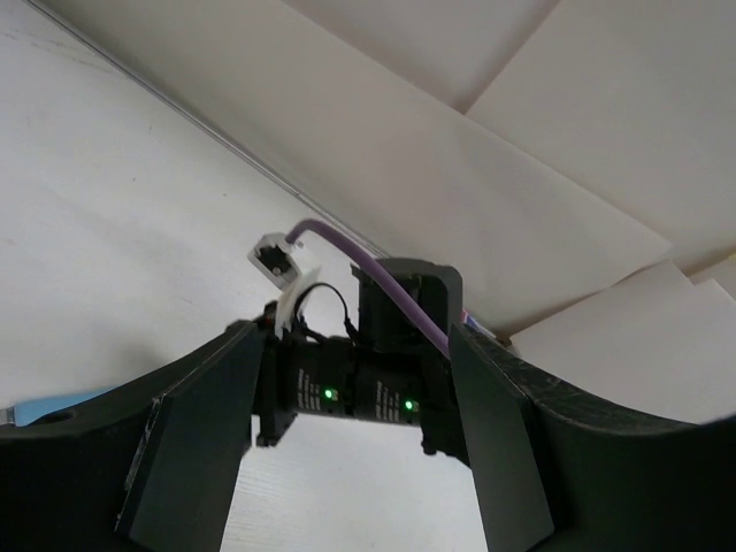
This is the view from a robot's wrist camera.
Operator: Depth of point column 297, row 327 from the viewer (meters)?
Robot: 0.336 meters
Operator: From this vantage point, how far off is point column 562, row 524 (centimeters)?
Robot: 6.8 centimeters
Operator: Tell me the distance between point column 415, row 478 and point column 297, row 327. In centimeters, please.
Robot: 33.7 centimeters
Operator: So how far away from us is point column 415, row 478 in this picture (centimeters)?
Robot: 56.9 centimeters
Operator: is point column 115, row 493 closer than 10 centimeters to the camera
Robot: Yep
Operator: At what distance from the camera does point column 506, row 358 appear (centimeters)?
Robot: 10.7 centimeters
